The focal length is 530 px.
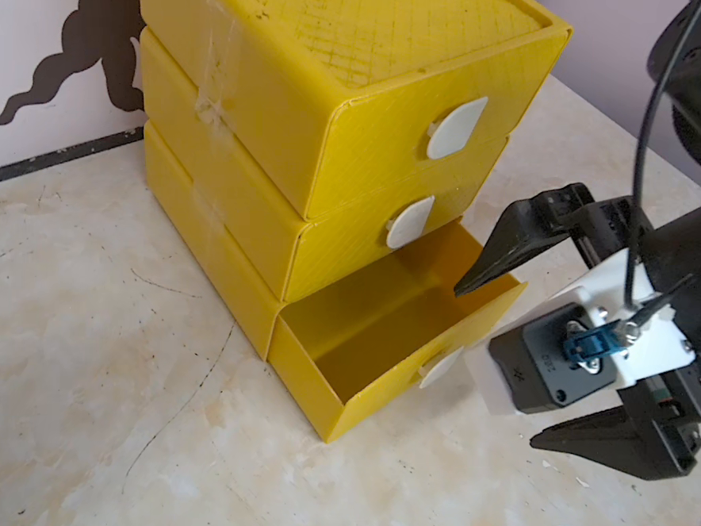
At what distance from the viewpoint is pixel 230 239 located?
364 mm

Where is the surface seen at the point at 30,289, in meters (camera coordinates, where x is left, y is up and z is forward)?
(0.250, -0.019, 0.380)

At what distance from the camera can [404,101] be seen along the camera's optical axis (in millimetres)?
269

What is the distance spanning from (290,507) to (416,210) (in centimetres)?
20.0

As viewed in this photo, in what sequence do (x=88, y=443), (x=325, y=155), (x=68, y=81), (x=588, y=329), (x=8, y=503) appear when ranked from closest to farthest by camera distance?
(x=588, y=329) < (x=325, y=155) < (x=8, y=503) < (x=88, y=443) < (x=68, y=81)

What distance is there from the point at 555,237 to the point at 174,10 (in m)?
0.252

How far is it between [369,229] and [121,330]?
0.658ft

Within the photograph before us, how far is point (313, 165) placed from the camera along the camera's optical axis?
260 millimetres

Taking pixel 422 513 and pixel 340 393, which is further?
pixel 340 393

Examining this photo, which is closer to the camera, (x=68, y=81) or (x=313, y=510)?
(x=313, y=510)

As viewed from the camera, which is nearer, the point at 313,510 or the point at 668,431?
the point at 668,431

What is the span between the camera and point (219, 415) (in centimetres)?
36.6

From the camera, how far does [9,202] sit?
1.383ft

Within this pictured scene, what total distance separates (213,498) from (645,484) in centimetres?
32.3

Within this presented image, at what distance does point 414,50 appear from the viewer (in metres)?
0.284

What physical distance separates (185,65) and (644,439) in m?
0.315

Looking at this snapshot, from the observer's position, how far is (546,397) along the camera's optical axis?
0.213 metres

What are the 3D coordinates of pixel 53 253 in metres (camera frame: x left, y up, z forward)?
(0.245, 0.008, 0.405)

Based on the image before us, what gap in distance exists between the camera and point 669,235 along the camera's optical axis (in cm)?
26.9

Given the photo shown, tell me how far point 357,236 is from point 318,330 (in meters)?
0.114

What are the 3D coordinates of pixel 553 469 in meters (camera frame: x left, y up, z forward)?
(-0.146, -0.144, 0.418)

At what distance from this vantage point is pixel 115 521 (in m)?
0.305

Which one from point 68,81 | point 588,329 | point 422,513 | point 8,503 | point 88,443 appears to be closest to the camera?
point 588,329
